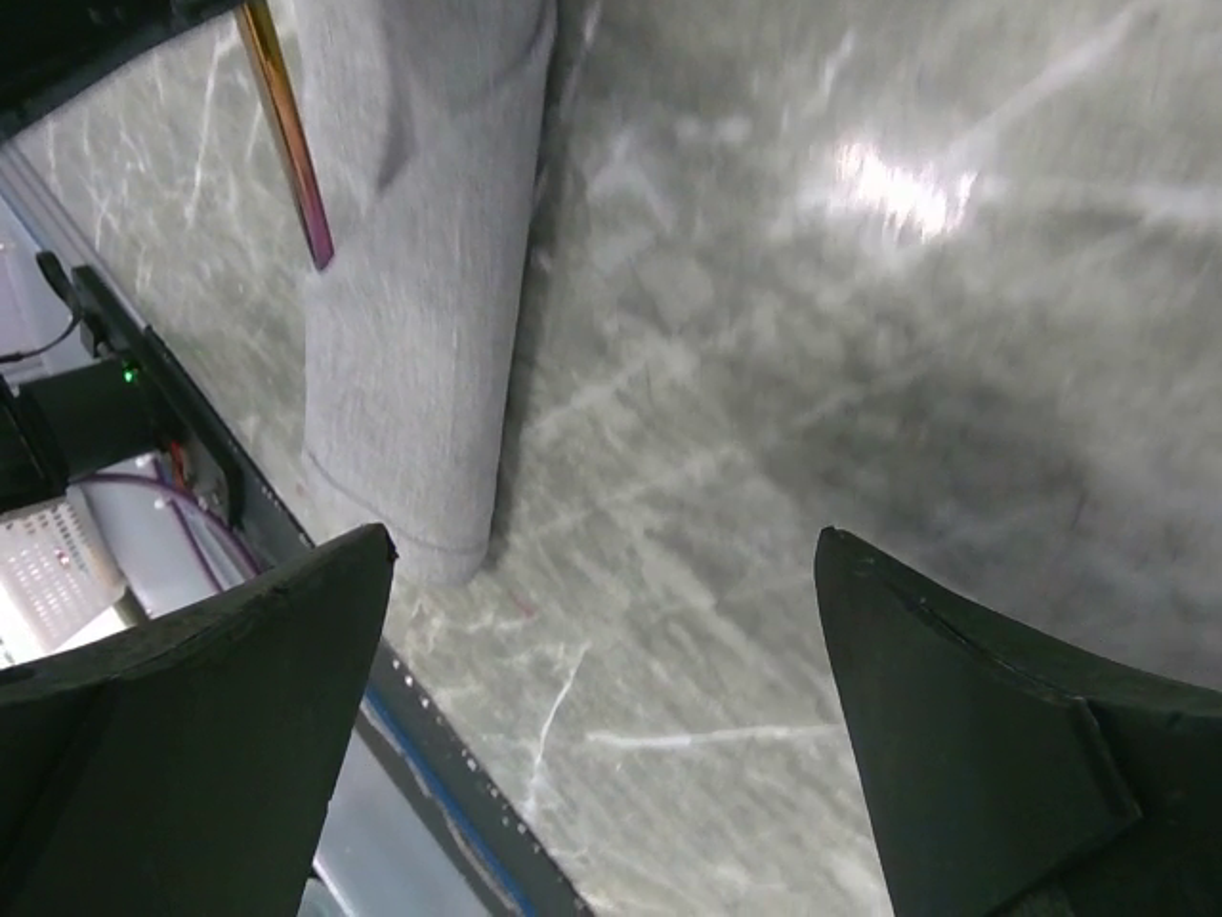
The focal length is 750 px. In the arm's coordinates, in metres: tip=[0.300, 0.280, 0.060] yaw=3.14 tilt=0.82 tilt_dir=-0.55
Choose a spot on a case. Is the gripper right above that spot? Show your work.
Case: at (422, 287)
Going straight down, the gripper lands at: (731, 467)
Offset right in the picture ≈ -0.084 m
Offset up in the picture ≈ 0.033 m
Picture right, in the arm's axes = (cos(yaw), sin(yaw)) = (cos(3.14), sin(3.14)) = (-1.000, 0.002)
Picture up, in the arm's axes = (-sin(yaw), cos(yaw)) = (-0.002, -1.000)
Move = offset right × picture right + offset up × picture up = -0.084 × (-1.000, 0.002) + 0.033 × (-0.002, -1.000) = (0.084, -0.033) m
Target = tip + move = (0.300, 0.280) + (0.084, -0.033) = (0.384, 0.247) m
Distance to move = √(0.084² + (-0.033)²) = 0.090 m
Lined up (within 0.02 m)? 0.090 ≥ 0.02, so no
